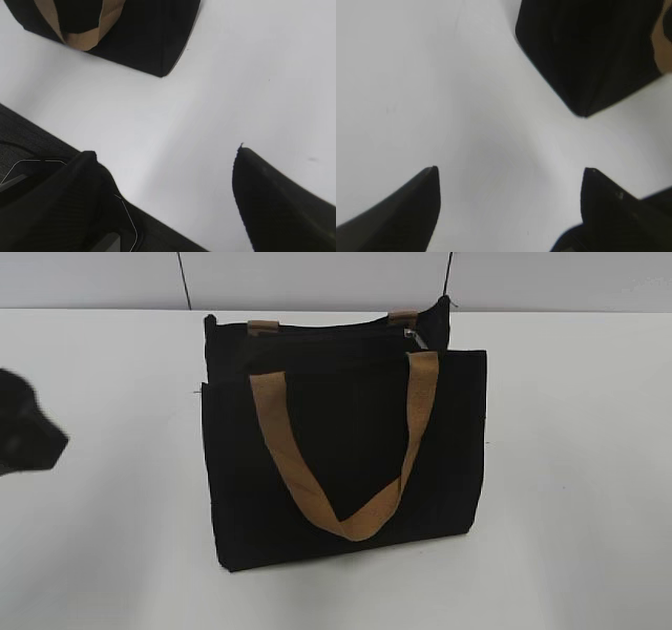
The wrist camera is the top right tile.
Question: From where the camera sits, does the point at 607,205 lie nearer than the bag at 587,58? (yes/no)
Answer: Yes

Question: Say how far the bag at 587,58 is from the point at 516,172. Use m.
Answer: 0.180 m

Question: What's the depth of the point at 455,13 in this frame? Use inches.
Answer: 16.2 in

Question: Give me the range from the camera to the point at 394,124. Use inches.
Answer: 14.3 in

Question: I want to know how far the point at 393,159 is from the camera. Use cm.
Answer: 35.0 cm

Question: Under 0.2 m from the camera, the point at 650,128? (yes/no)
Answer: No

